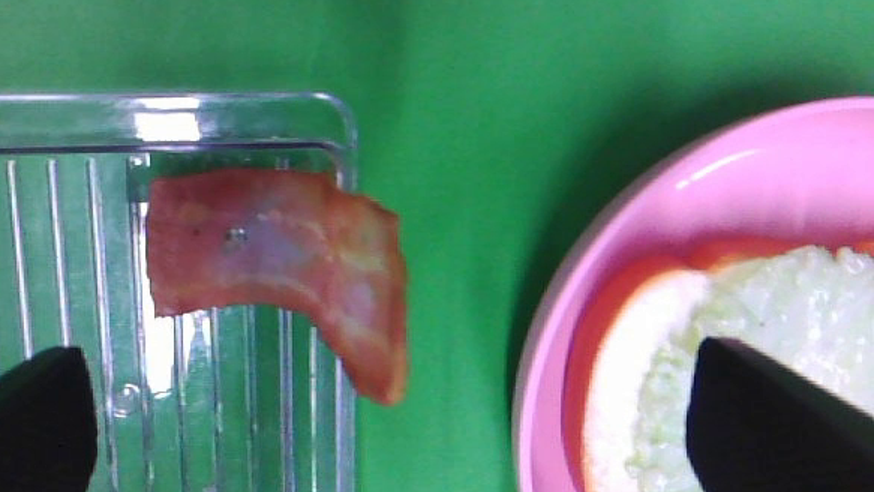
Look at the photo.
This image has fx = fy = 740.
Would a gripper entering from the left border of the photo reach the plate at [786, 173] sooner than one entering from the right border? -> no
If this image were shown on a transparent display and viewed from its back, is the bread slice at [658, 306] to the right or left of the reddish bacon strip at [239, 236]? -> left
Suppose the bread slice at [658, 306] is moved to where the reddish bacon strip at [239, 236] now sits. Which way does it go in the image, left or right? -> left
